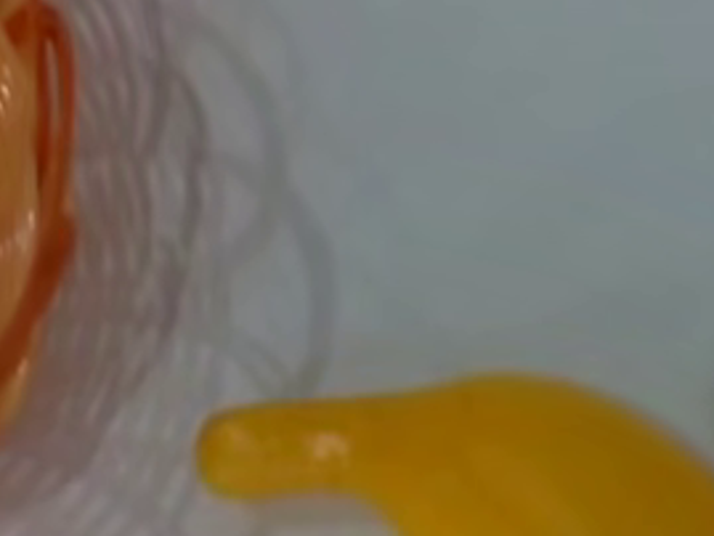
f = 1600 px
Estimate the camera's range to the surface at 346,364. Answer in mm.
233
How far does the camera sit from the surface at 333,364 (mm)?
234
How far are the surface at 364,197 and the surface at 346,364 from each other (mm)?
27
What depth would a depth sensor at the camera report for the surface at 173,534 (mm)?
228
Where along the depth axis is the surface at 571,256, counting from the camera (mm)?
233
Camera-to-surface at 54,261 range (mm)?
236
Compute the depth of the surface at 609,367 in camera coordinates. Answer in mm.
225
Say the depth of the surface at 364,197. Answer in mm.
244
